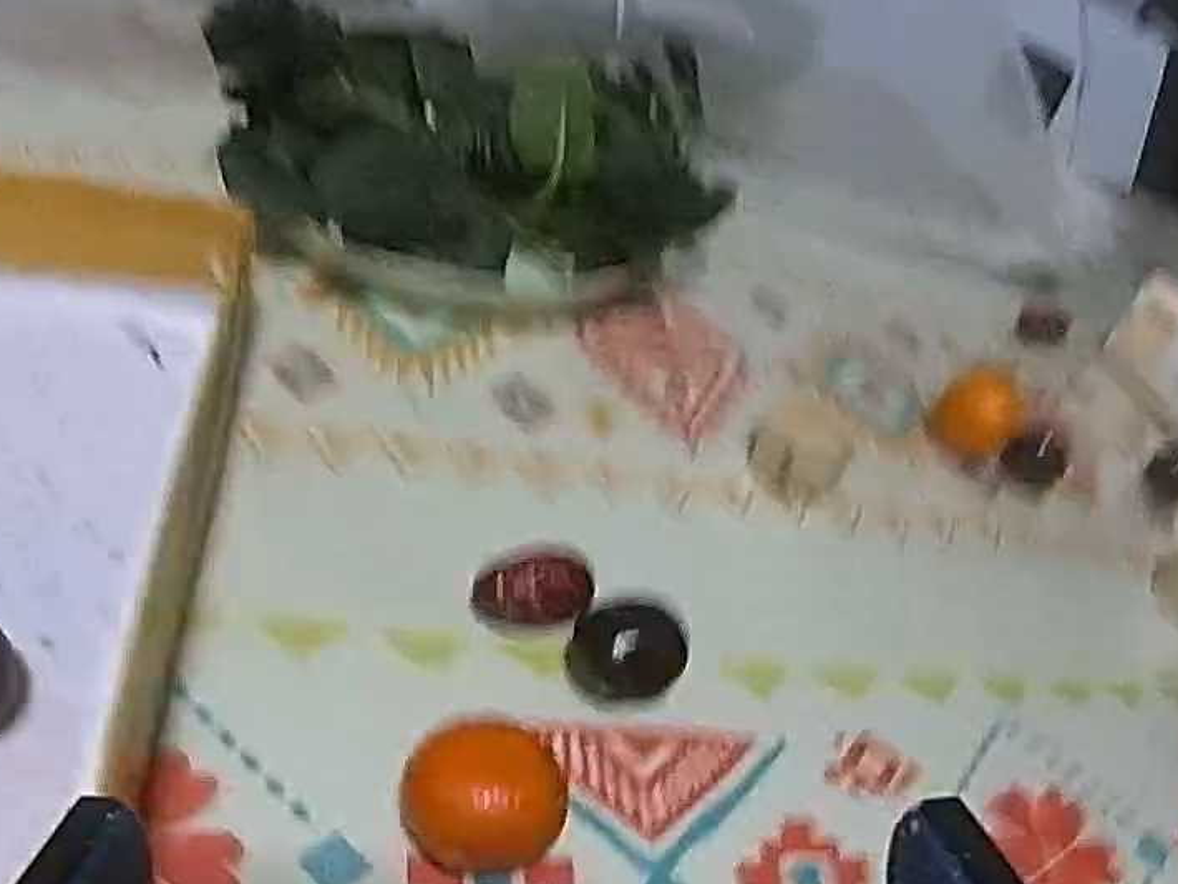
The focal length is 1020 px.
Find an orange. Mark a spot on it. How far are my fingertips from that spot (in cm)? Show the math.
Where the fingertips would meet: at (520, 794), depth ≈ 13.1 cm
Orange: at (481, 783), depth ≈ 20.0 cm
Forward = object depth − fingertip depth = 20.0 − 13.1 = 6.9 cm
Right of the fingertips ≈ -0.8 cm
Down from the fingertips ≈ 1.6 cm
Straight-line distance = √(forward² + right² + down²) = √(6.9² + (-0.8)² + 1.6²) = 7.1 cm
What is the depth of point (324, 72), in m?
0.34
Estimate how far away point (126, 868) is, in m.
0.10
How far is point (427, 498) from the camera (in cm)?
28.9
